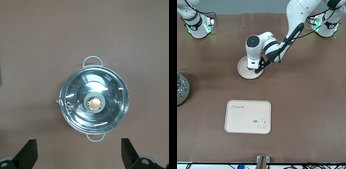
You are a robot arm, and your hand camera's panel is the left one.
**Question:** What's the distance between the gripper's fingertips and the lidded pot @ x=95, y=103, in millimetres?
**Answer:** 285mm

